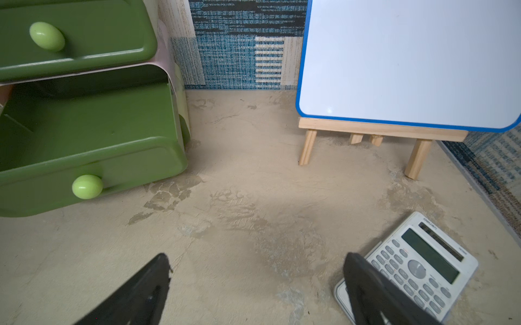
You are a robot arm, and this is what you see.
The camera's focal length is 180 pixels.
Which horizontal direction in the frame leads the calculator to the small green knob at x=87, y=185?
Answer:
left
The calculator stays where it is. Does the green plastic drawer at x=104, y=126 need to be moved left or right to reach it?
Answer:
right
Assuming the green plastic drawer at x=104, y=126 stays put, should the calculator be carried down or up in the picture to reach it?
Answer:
up
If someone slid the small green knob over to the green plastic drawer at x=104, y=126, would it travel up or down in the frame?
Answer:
up
